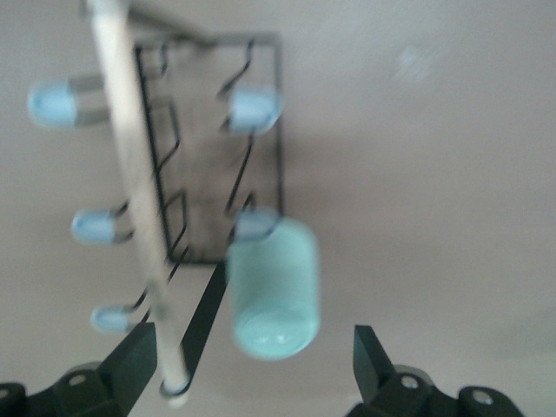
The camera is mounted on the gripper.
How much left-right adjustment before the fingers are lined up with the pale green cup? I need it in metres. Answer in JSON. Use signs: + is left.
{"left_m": -0.006}
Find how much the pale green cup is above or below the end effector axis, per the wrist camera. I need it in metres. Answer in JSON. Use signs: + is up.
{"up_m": 0.002}
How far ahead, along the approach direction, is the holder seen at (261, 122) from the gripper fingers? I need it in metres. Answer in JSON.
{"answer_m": 0.032}
